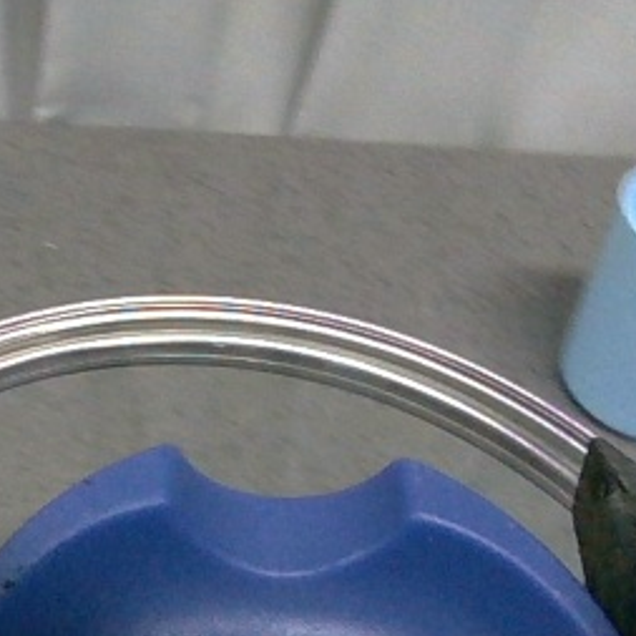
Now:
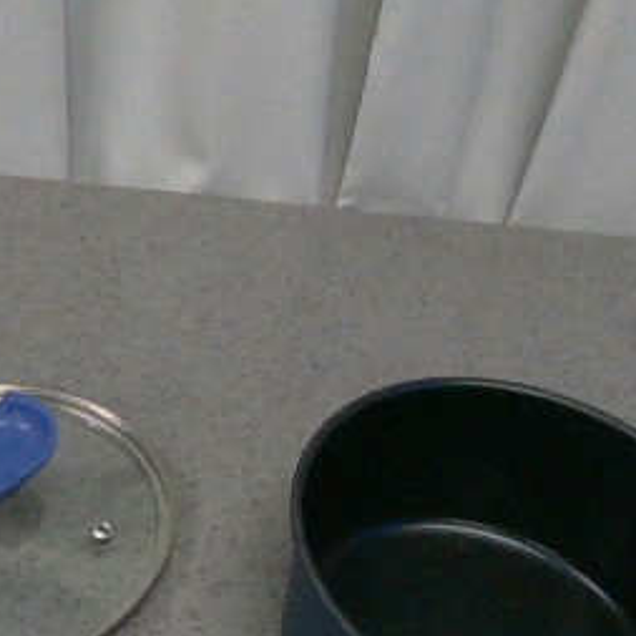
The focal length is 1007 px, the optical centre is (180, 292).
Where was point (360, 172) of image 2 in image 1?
[67, 68]
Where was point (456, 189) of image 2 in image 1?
[213, 87]
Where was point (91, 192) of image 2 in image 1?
out of view
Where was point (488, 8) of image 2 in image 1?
out of view
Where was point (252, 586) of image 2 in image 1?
out of view
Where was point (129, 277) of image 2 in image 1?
out of view
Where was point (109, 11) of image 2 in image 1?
out of view
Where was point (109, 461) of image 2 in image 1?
out of view
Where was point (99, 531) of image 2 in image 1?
out of view
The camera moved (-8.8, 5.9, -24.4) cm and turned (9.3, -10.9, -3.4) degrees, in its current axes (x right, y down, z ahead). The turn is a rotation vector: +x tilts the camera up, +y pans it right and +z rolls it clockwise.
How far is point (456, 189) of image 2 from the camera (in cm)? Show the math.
Same point in image 1: (213, 87)
Lens distortion: small
Without the rotation = (213, 87) rotated by (-9.3, 10.9, 3.4) degrees = (414, 259)
Disparity in y = 259 − 189 = 70 px
Pixels from centre = 259 − 292 = -33 px
Depth = (focal length × move down − pixels from centre × move ahead) / disparity = (1007 × 5.9 − (-33) × (-24.4)) / 70 = (5941.3 − 805.2) / 70 = 5136.1 / 70 = 73.4 cm
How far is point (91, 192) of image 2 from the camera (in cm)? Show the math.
Same point in image 1: out of view, so can't triangulate
Depth ≈ 73.3 cm
